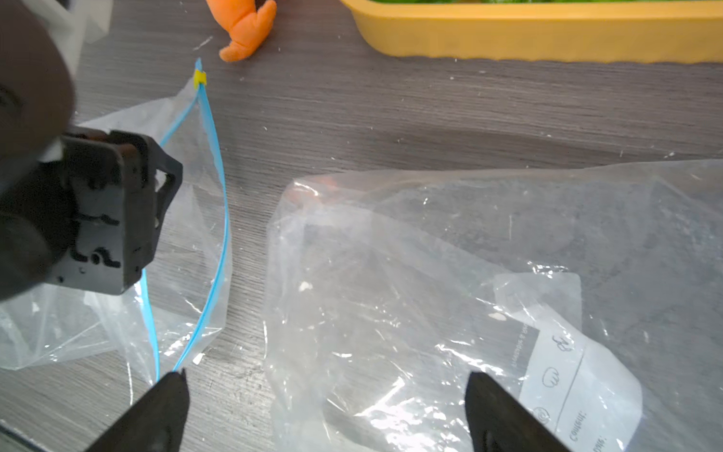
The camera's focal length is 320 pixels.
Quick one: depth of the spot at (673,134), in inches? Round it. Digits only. 9
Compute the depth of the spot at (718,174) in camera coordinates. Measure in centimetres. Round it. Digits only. 21
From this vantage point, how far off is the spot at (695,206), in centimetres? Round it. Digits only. 22
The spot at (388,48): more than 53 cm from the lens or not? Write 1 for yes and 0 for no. 0
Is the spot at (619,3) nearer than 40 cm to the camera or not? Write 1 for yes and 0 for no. 1
